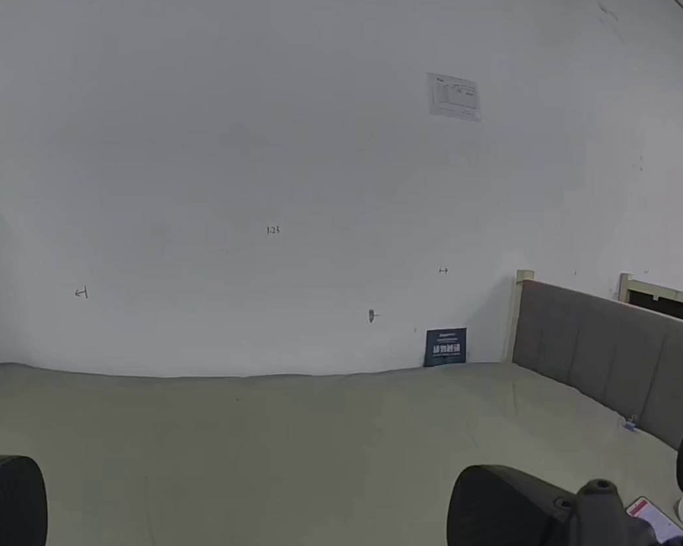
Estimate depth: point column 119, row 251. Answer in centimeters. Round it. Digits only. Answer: 101
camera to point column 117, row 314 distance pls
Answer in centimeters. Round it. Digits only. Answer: 103
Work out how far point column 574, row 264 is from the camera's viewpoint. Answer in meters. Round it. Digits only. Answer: 1.52
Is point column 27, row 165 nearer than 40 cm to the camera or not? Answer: Nope.
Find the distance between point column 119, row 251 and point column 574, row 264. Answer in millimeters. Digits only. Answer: 1823
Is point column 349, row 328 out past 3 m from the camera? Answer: Nope.
